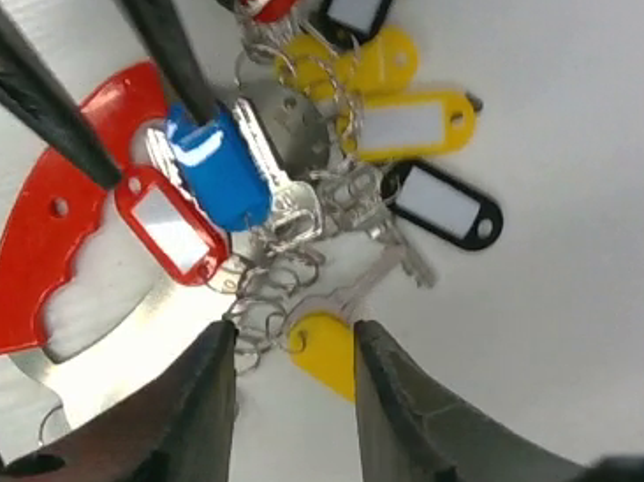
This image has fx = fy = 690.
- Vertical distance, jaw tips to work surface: 10.1 cm
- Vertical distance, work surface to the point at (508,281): 0.0 cm
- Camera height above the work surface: 24.4 cm
